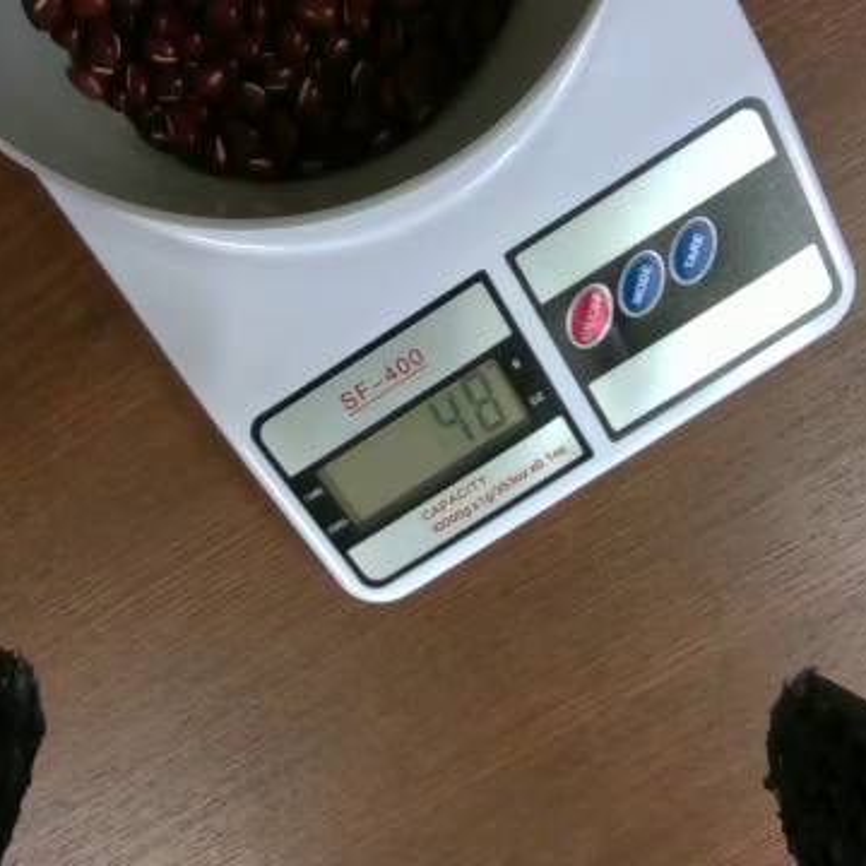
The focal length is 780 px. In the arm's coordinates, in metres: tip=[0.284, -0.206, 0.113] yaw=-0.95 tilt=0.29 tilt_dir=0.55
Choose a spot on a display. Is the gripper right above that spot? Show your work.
Display: pixel (470, 417)
Going straight down, the gripper lands at: (407, 498)
Offset right in the image ≈ 0.015 m
Offset up in the image ≈ 0.021 m
Image right, in the arm's axes = (cos(yaw), sin(yaw)) = (cos(-0.95), sin(-0.95)) = (0.582, -0.813)
Image up, in the arm's axes = (-sin(yaw), cos(yaw)) = (0.813, 0.582)
Move = offset right * image right + offset up * image up = 0.015 * (0.582, -0.813) + 0.021 * (0.813, 0.582) = (0.026, 0.000) m
Goal = tip + move = (0.284, -0.206) + (0.026, 0.000) = (0.310, -0.206) m
Distance to move = sqrt(0.026^2 + 0.000^2) = 0.026 m
Lined up (within 0.02 m)? 0.026 >= 0.02, so no
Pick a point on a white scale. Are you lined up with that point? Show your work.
White scale: pixel (443, 345)
Going straight down, the gripper lands at: (407, 498)
Offset right in the image ≈ 0.009 m
Offset up in the image ≈ 0.039 m
Image right, in the arm's axes = (cos(yaw), sin(yaw)) = (cos(-0.95), sin(-0.95)) = (0.582, -0.813)
Image up, in the arm's axes = (-sin(yaw), cos(yaw)) = (0.813, 0.582)
Move = offset right * image right + offset up * image up = 0.009 * (0.582, -0.813) + 0.039 * (0.813, 0.582) = (0.037, 0.015) m
Goal = tip + move = (0.284, -0.206) + (0.037, 0.015) = (0.321, -0.191) m
Distance to move = sqrt(0.037^2 + 0.015^2) = 0.040 m
Lined up (within 0.02 m)? 0.040 >= 0.02, so no
